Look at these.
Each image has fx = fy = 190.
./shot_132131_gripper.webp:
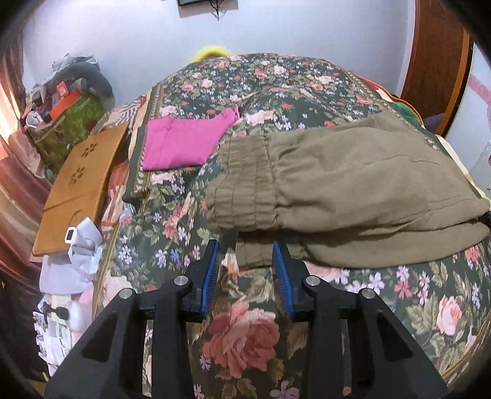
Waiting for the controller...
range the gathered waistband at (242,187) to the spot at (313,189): 54 mm
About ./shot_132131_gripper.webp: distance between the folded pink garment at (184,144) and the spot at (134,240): 238 mm
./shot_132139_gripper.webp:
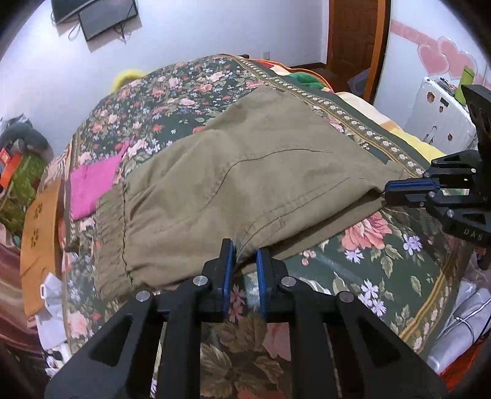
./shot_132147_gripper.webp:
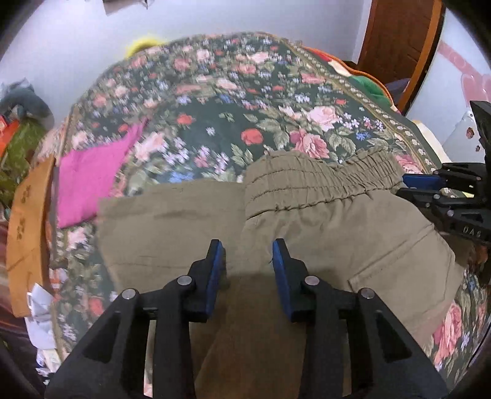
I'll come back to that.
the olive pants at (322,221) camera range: 125 mm
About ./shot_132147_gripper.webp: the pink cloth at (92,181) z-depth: 272 mm
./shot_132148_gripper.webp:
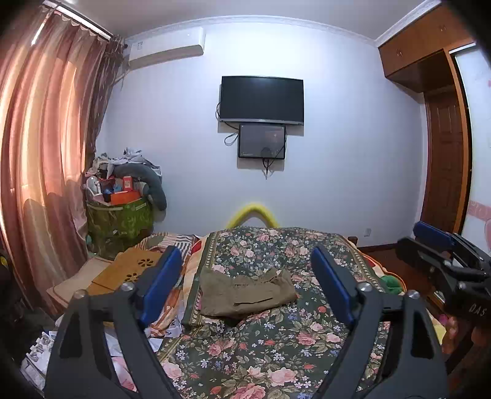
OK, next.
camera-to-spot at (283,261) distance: 835 mm
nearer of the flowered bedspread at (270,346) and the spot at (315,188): the flowered bedspread at (270,346)
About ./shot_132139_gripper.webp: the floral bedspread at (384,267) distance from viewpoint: 110 mm
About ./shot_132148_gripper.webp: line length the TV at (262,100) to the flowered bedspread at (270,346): 1653 mm
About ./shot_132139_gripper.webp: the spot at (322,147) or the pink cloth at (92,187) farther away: the pink cloth at (92,187)
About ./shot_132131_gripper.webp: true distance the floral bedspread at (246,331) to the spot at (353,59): 2105 mm
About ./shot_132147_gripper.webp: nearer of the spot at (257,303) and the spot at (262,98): the spot at (257,303)
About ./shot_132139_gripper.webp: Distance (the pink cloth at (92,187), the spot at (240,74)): 537 mm
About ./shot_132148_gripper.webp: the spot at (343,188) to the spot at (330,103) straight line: 856 mm
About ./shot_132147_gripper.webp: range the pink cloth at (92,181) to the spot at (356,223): 407 mm
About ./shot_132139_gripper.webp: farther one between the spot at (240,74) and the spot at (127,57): the spot at (127,57)
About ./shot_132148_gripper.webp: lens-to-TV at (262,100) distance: 1477 mm
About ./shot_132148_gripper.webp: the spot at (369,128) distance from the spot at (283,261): 1674 mm
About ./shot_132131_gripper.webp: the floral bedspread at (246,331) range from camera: 108 mm
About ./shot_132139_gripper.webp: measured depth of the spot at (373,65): 830 mm
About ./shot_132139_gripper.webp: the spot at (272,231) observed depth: 127 mm
